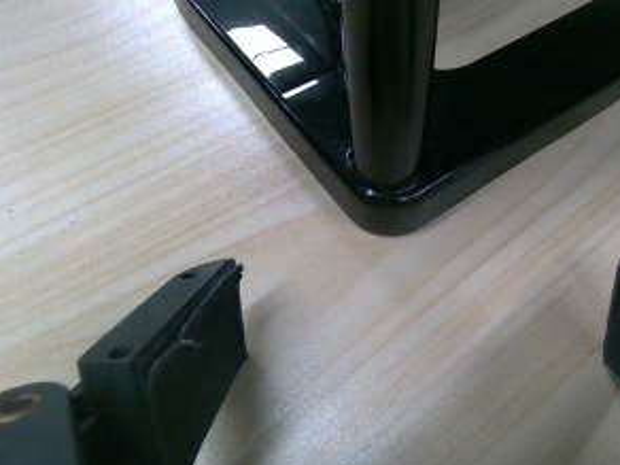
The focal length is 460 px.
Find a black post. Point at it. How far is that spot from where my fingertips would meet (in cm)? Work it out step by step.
Where the fingertips would meet: at (419, 285), depth ≈ 11.4 cm
Black post: at (387, 26), depth ≈ 7.3 cm
Forward = object depth − fingertip depth = 7.3 − 11.4 = -4.1 cm
Right of the fingertips ≈ -0.8 cm
Down from the fingertips ≈ -4.4 cm
Straight-line distance = √(forward² + right² + down²) = √((-4.1)² + (-0.8)² + (-4.4)²) = 6.1 cm
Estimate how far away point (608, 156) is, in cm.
12.9
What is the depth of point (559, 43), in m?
0.132
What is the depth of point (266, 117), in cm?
13.3
